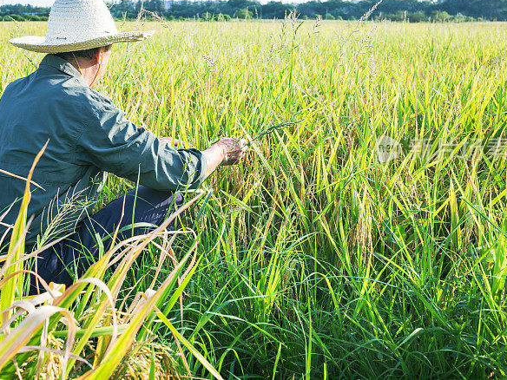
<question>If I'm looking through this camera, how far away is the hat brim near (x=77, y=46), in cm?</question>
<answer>Roughly 147.3 cm.</answer>
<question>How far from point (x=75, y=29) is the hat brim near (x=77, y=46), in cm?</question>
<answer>Close to 5.4 cm.</answer>
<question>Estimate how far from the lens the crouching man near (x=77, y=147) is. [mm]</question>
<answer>Looks like 1421 mm.</answer>
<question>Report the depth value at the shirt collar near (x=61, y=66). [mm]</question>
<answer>Roughly 1471 mm.</answer>
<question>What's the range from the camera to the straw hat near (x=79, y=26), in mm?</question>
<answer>I'd say 1495 mm.</answer>
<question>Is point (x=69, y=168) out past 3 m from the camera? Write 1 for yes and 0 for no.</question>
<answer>0</answer>
